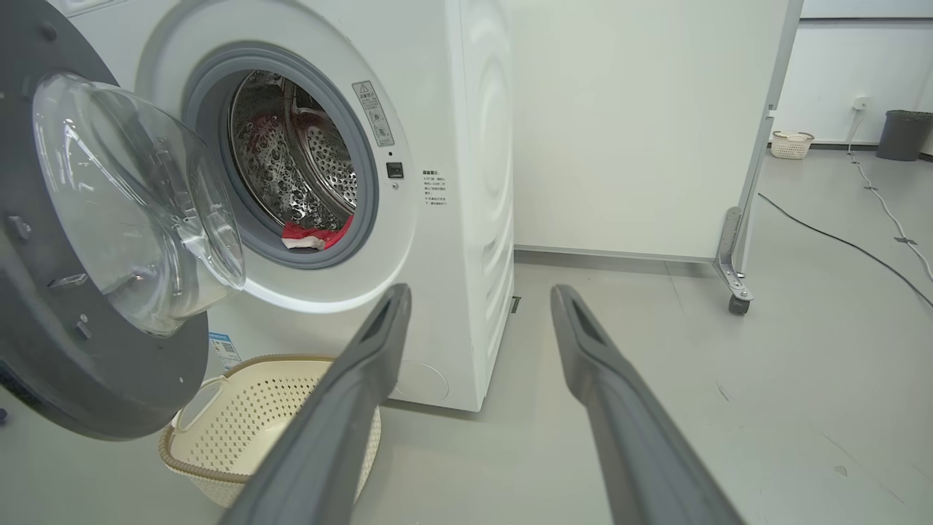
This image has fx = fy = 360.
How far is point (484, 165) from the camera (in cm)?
54.8
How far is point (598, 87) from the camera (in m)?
0.849
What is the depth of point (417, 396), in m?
0.671
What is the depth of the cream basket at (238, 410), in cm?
55.0
